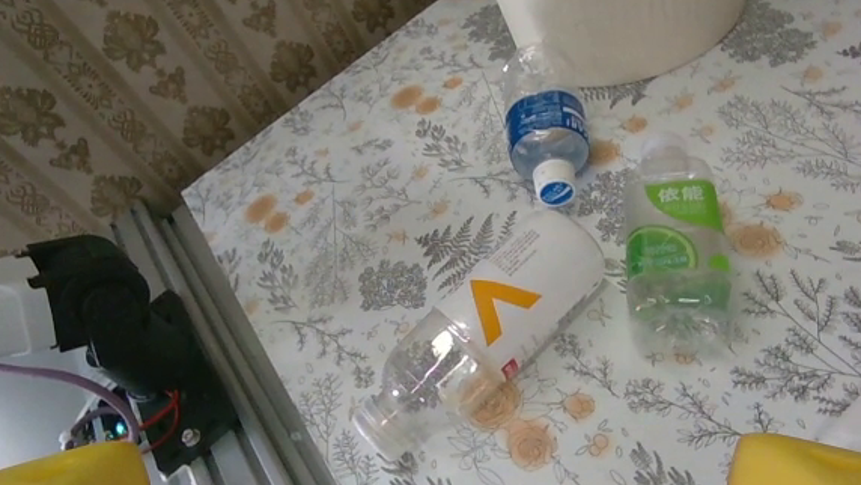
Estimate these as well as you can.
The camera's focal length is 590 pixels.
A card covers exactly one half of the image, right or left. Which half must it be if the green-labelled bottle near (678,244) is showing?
Left

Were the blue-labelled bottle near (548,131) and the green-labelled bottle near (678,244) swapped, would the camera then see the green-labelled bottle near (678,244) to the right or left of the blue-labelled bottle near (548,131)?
Left

